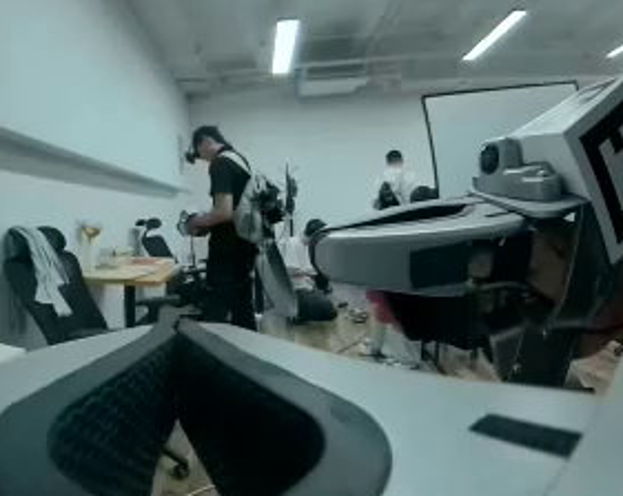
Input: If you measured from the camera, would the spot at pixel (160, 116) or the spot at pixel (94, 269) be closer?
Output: It's the spot at pixel (94, 269).
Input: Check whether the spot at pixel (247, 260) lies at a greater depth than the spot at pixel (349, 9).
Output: nope
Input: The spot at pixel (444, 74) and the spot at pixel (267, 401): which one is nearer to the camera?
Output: The spot at pixel (267, 401) sits closer.
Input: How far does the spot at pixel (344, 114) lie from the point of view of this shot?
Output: 4.89 m or so.
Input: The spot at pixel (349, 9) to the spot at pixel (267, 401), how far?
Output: Approximately 4.33 m.
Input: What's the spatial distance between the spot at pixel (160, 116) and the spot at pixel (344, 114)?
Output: Approximately 2.76 m.
